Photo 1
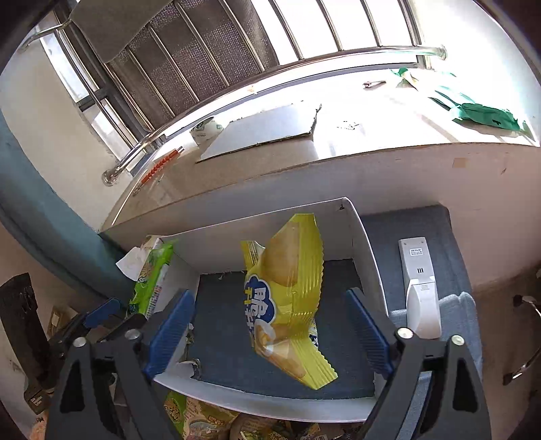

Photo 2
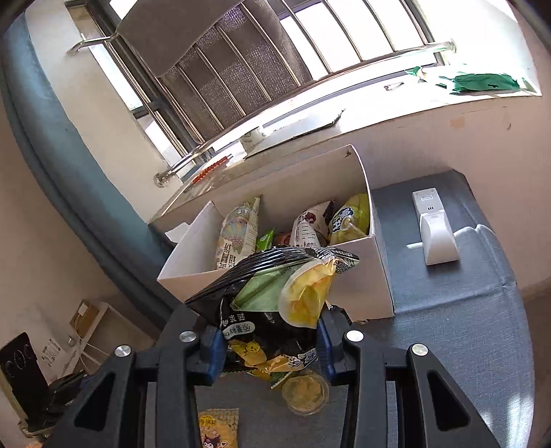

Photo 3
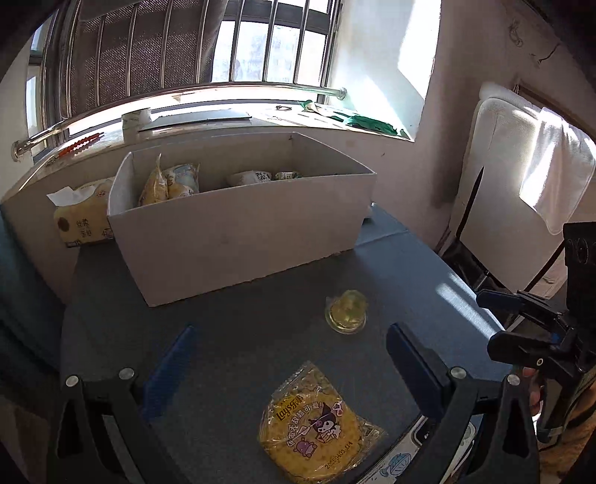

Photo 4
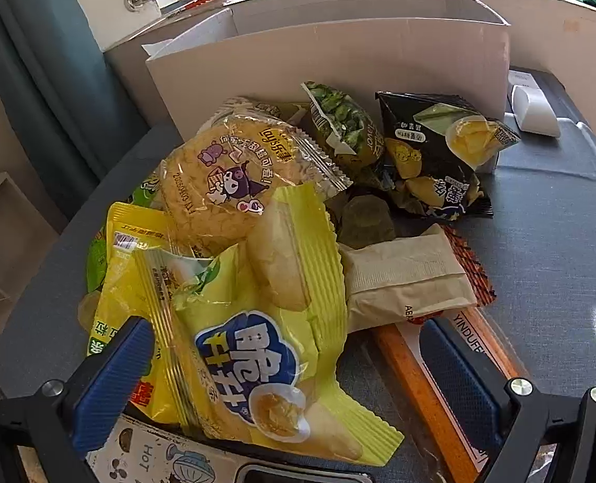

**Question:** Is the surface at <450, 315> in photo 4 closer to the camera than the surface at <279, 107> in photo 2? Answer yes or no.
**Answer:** Yes

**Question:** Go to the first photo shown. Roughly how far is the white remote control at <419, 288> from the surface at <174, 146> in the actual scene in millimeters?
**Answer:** About 838 mm

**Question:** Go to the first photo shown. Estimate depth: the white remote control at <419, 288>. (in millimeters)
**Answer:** About 196 mm

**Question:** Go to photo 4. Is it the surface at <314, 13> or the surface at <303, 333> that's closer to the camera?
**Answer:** The surface at <303, 333>

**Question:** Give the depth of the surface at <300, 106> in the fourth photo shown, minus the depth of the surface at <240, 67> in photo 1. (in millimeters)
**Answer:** -292 mm

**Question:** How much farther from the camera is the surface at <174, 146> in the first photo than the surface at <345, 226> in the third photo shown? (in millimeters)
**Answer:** 412 mm

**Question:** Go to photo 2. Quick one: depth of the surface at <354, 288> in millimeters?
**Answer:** About 180 mm

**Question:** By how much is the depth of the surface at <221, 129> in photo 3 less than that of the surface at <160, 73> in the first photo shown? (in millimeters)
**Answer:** 133 mm

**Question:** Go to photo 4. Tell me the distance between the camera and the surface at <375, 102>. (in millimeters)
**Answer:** About 213 mm

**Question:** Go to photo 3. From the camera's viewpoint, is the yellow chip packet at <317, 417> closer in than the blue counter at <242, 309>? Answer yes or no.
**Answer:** Yes

